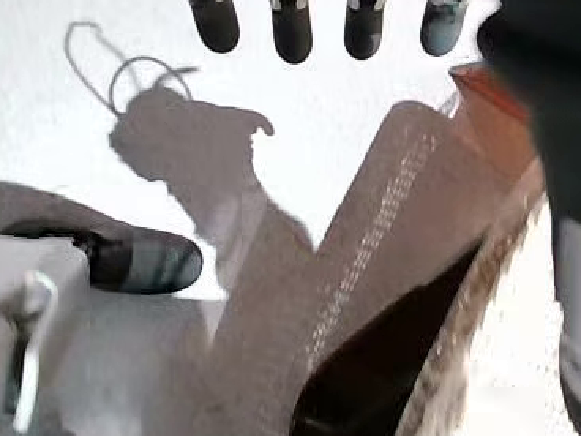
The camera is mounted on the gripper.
Input: How far back from the lens is the spot at pixel (11,54)?
Output: ~52.1 cm.
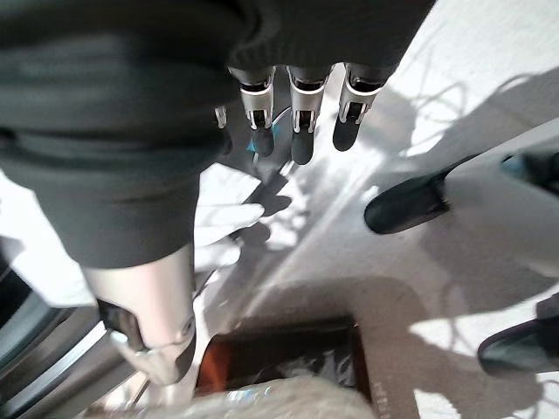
Input: How far back from the lens is the spot at pixel (299,298)?
Output: ~55.7 cm.
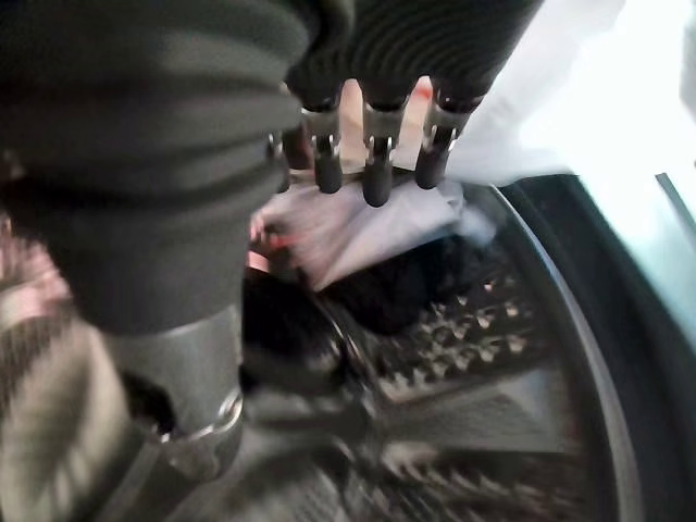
Input: How far back from the lens is the spot at pixel (148,94)?
Output: ~4.0 cm.
